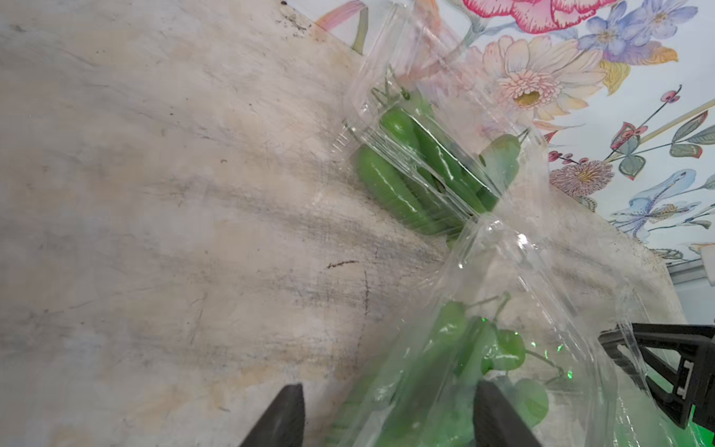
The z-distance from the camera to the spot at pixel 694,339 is 26.3 cm.
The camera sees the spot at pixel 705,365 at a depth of 24.3 cm.
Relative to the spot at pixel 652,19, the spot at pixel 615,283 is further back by 21.2 cm.
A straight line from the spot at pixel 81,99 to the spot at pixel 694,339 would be 42.6 cm long.
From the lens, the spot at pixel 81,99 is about 16.6 cm away.
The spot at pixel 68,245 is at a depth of 14.7 cm.
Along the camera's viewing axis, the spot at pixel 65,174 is 15.4 cm out.
